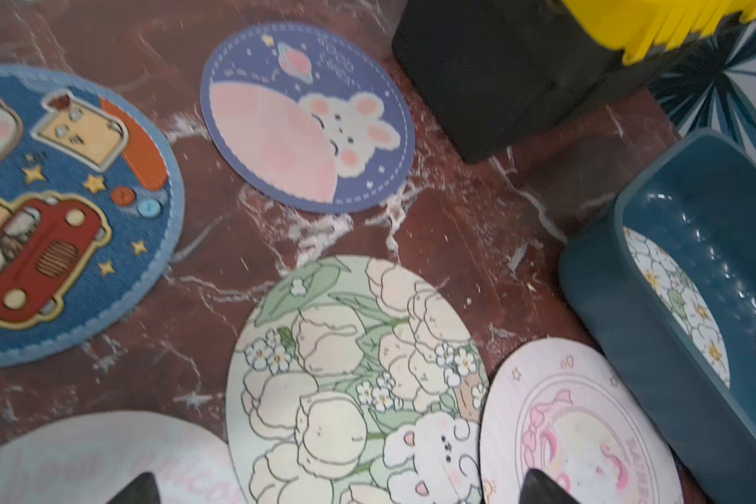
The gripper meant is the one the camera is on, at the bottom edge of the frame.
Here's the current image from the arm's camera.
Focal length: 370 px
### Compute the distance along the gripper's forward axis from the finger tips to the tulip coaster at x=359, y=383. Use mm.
Roughly 119mm ahead of the tips.

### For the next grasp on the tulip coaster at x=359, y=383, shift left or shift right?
Right, no doubt.

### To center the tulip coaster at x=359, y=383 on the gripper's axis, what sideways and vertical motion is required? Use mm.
The gripper should go 14mm to the right and 74mm down.

